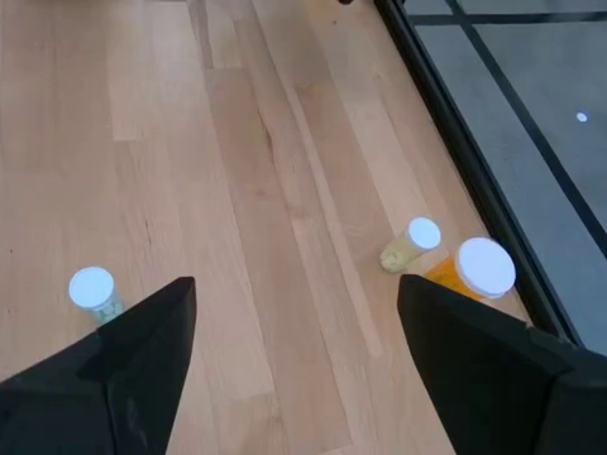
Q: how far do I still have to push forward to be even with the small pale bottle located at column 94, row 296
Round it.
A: 12cm more.
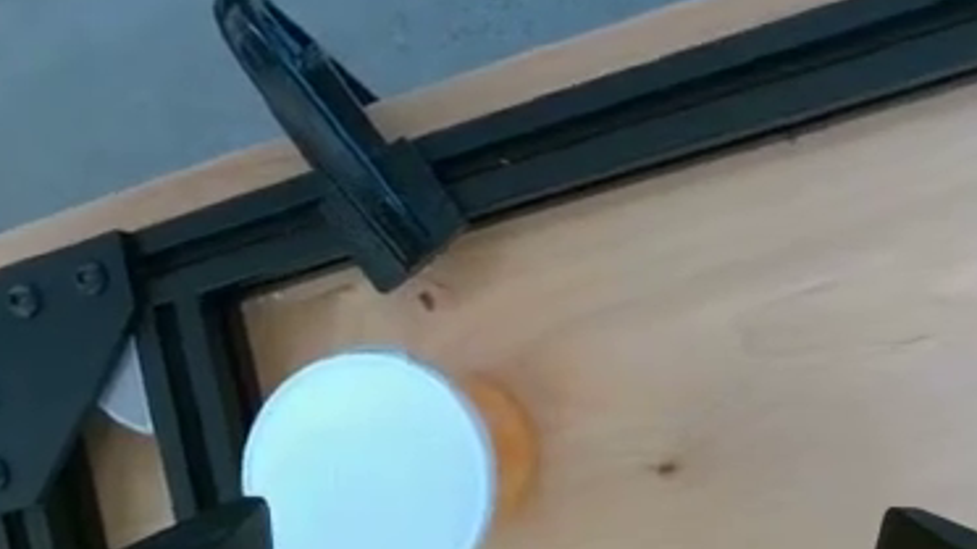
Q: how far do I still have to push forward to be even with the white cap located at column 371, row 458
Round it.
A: 4cm more.
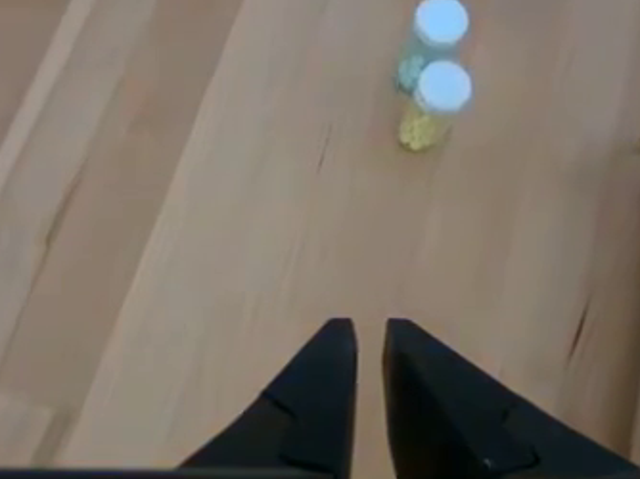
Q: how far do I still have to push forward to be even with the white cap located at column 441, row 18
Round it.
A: 23cm more.
